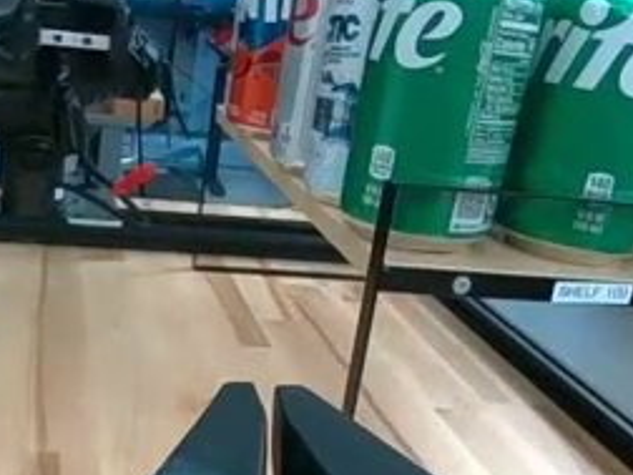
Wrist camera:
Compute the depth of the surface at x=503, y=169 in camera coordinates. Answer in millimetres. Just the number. 349
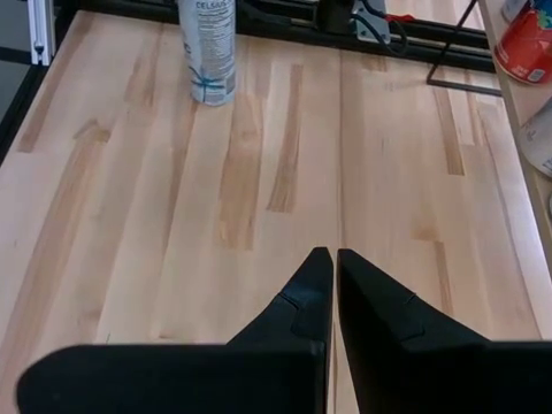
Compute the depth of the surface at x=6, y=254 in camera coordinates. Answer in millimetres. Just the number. 376
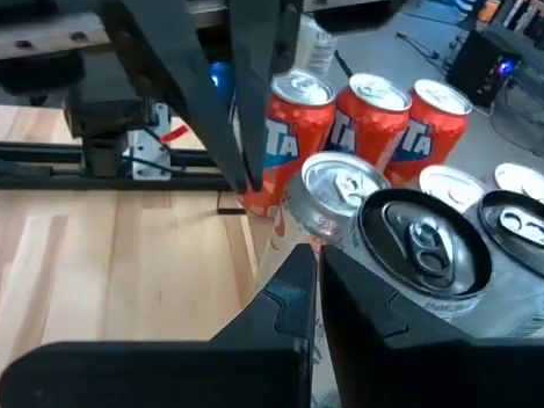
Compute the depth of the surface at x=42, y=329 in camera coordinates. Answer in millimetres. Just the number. 379
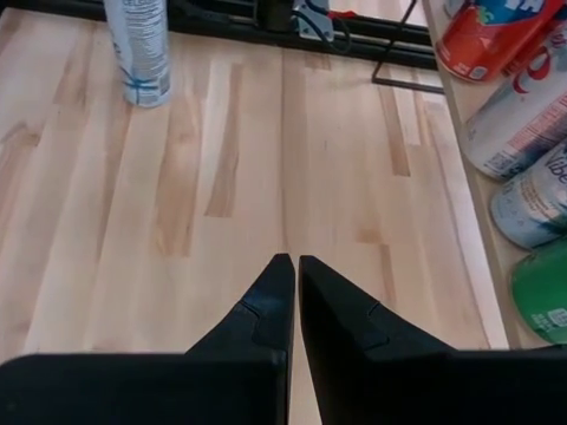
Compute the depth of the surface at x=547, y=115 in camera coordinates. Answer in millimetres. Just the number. 254
